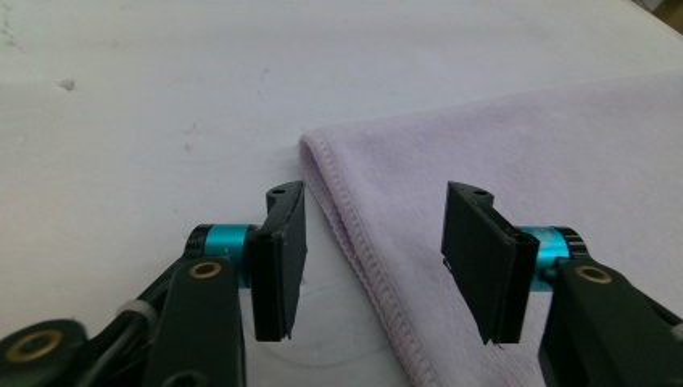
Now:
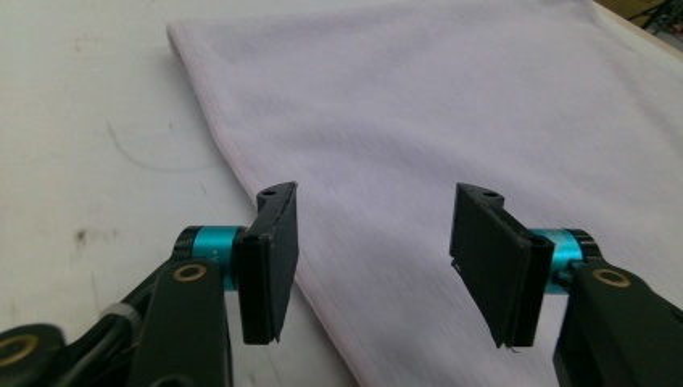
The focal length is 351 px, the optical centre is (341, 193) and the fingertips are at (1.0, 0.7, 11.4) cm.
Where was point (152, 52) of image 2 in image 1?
[273, 153]
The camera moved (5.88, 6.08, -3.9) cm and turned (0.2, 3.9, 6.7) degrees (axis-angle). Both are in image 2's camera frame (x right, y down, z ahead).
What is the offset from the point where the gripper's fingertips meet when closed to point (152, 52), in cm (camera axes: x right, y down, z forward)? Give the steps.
Same point in image 1: (273, 153)
Lens distortion: small
Corrected for the turn = (273, 153) rotated by (-0.2, -3.9, -6.7) degrees = (244, 163)
Disparity in y = 163 − 52 = 111 px
Pixels from centre = 163 − 193 = -30 px
Depth = (focal length × move down − pixels from centre × move ahead) / disparity = (351 × 6.08 − (-30) × (-3.9)) / 111 = (2134.08 − 117) / 111 = 2017.08 / 111 = 18.2 cm
Right of the camera ≈ -10.0 cm
Down from the camera ≈ -7.4 cm
Offset = (right, down, depth) − fingertips = (-10.0, -7.4, 18.2) − (1.0, 0.7, 11.4) = (-11.0, -8.1, 6.8) cm
Between the fingers? no
